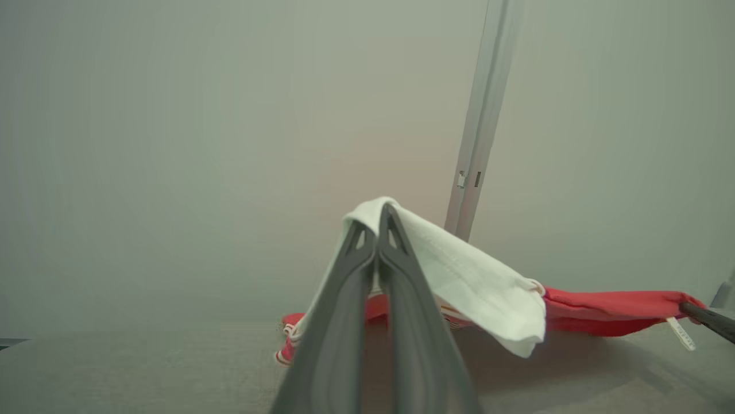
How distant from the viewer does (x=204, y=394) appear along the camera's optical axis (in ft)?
0.657

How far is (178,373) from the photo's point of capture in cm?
21.5

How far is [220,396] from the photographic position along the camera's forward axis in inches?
7.91

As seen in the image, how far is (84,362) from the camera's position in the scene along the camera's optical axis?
213 mm

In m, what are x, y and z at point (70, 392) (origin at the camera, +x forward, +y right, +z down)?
(0.186, -0.216, 0.140)

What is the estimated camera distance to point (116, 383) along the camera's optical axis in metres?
0.199

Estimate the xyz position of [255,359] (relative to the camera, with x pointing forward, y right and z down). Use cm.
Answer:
(23.9, -9.7, 13.8)

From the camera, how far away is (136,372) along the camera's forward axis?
8.28 inches

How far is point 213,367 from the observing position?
0.225m

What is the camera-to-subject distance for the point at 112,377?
0.203 meters

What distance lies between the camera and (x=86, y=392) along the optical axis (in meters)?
0.188
